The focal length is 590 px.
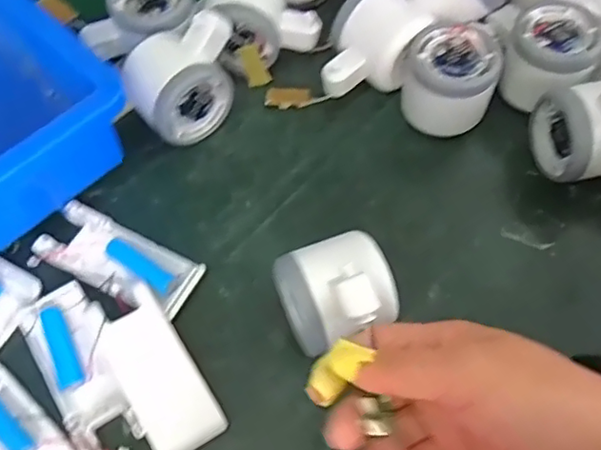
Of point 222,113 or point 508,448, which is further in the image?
point 222,113

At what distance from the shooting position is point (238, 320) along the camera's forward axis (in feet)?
1.165

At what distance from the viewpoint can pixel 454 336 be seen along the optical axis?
0.846 ft

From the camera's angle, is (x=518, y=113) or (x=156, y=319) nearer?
(x=156, y=319)

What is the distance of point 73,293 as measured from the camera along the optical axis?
14.15 inches

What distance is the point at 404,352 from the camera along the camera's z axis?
263mm

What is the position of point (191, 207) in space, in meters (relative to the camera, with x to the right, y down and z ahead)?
(-0.073, -0.011, 0.397)

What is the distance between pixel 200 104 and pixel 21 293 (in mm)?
166

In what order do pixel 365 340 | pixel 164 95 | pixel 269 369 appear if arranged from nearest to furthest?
pixel 365 340, pixel 269 369, pixel 164 95

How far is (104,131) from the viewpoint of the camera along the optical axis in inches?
14.98

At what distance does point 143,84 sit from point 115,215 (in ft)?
0.289

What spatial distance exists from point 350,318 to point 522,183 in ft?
0.604

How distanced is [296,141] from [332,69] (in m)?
0.054

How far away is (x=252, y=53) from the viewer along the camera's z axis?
42.7 centimetres

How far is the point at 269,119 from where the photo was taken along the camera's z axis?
43.0 cm

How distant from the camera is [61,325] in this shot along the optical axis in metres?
0.347

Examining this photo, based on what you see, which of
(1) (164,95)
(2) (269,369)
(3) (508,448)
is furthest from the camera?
(1) (164,95)

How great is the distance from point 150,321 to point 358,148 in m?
0.182

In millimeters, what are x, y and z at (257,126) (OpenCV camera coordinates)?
(-31, -71, 428)

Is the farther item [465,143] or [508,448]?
[465,143]

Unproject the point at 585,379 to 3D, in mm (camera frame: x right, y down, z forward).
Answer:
(116, 63, 236)

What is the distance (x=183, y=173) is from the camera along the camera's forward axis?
0.411m

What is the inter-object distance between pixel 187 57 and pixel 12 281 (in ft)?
0.587
